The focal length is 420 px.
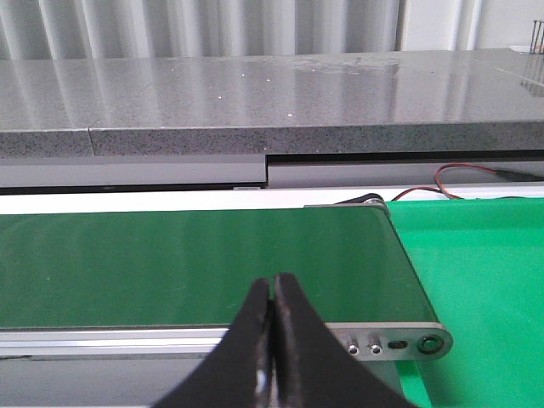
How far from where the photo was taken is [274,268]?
313 mm

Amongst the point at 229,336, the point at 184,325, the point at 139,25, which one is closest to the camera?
the point at 229,336

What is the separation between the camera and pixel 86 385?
284 millimetres

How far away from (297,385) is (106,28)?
1142 mm

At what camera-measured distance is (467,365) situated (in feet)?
1.019

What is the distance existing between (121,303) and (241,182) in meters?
0.323

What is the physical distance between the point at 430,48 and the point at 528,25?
9.40 inches

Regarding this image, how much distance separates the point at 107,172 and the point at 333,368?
22.01 inches

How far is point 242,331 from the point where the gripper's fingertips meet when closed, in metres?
0.034

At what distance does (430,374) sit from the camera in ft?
1.001

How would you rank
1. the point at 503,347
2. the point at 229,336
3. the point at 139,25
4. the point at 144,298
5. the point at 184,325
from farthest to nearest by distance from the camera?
the point at 139,25
the point at 503,347
the point at 144,298
the point at 184,325
the point at 229,336

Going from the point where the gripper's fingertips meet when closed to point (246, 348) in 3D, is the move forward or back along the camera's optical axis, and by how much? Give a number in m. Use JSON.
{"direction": "back", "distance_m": 0.040}

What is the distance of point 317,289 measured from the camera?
0.290m

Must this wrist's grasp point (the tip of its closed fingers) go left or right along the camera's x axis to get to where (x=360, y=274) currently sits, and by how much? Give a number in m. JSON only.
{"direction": "right", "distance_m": 0.063}

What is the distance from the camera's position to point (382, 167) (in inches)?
22.68

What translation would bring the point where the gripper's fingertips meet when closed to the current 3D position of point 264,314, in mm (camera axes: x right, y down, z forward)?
(-4, -6, -27)

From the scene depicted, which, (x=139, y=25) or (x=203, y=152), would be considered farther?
(x=139, y=25)

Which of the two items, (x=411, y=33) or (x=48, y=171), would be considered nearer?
(x=48, y=171)

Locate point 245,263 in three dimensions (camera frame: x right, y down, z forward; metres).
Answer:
(-0.018, 0.053, 0.320)

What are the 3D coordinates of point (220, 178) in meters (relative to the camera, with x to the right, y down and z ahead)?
(-0.068, -0.021, 0.585)

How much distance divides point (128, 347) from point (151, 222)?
134mm

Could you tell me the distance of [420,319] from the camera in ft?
0.861

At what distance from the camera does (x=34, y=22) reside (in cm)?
101.4

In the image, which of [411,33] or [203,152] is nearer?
[203,152]

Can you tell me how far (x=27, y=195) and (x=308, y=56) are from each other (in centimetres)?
72.6

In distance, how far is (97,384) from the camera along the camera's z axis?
0.930 feet

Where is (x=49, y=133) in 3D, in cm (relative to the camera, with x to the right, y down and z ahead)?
(-28.2, -7.8, 54.3)
